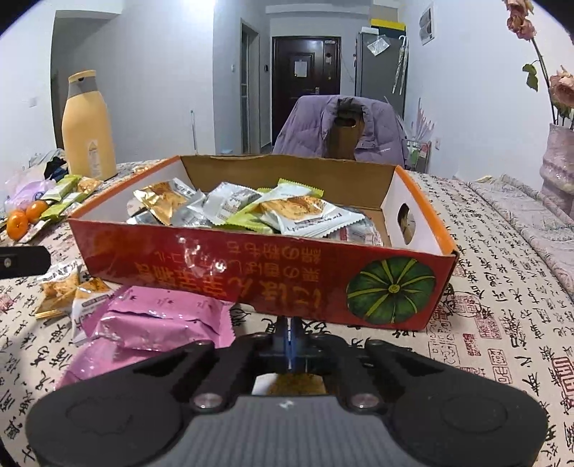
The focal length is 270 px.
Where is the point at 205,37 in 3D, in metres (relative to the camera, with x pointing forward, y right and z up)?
(1.885, -0.824, 2.215)

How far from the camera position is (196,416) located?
0.049 meters

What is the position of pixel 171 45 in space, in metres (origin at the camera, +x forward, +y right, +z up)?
(1.931, -1.230, 2.258)

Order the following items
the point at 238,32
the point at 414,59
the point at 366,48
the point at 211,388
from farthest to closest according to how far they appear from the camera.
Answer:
1. the point at 238,32
2. the point at 366,48
3. the point at 414,59
4. the point at 211,388

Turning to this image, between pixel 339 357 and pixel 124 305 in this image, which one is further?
pixel 124 305

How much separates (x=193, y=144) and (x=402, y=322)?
292.7 centimetres

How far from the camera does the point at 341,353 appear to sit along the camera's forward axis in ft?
0.269

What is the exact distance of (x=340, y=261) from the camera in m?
0.155

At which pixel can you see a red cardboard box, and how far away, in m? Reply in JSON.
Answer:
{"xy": [251, 273], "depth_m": 0.174}

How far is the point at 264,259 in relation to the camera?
0.165 meters

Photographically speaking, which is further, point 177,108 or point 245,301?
point 177,108

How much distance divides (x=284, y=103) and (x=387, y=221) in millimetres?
4619

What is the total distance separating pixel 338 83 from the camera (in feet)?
12.263

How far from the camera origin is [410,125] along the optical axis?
6.972 ft

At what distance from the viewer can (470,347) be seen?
16.2cm

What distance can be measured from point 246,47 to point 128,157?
221.5cm

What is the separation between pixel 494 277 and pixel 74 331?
0.393 meters

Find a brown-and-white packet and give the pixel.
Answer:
[294,384]

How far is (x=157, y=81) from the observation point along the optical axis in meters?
2.175
